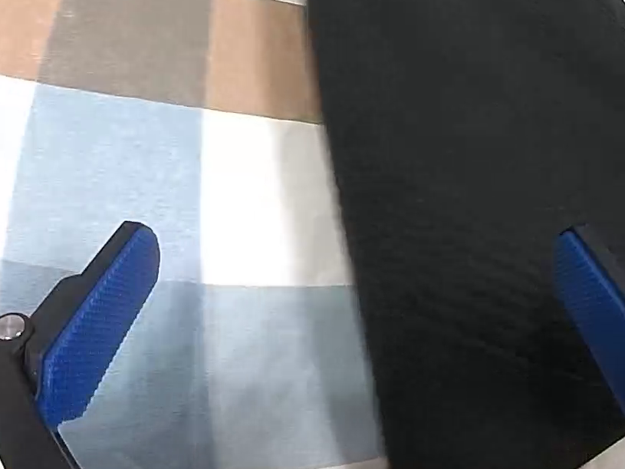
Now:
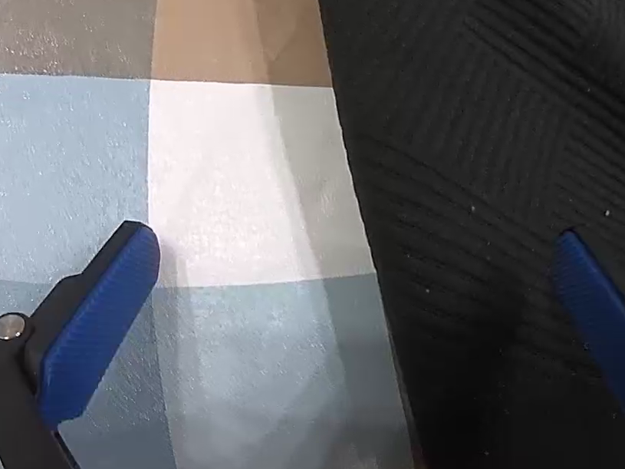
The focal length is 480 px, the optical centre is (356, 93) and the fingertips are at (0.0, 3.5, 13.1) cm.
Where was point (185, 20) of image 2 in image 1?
[233, 60]
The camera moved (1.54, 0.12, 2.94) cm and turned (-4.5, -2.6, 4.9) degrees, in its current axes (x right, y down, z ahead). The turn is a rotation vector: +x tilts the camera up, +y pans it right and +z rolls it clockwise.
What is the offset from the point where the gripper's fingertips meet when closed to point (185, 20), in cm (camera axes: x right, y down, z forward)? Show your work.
In image 1: (233, 60)
Lens distortion: too large to triangulate
Depth by eye: about 14.8 cm
Right of the camera: about -5.6 cm
Down from the camera: about -2.4 cm
From the fingertips = (right, down, depth) - fingertips = (-5.6, -2.4, 14.8) - (0.0, 3.5, 13.1) = (-5.6, -5.9, 1.7) cm
Would closing now pinch that exact spot? no
